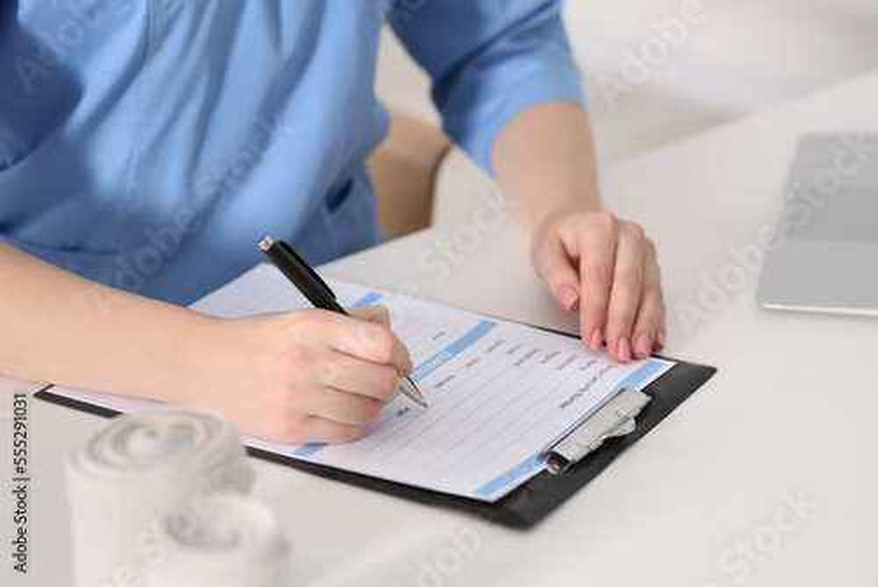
The overall length of the paper document at (x=459, y=385) works out to 0.347 meters.
The longest visible dimension of the black pen at (x=316, y=292) is 0.131 meters.
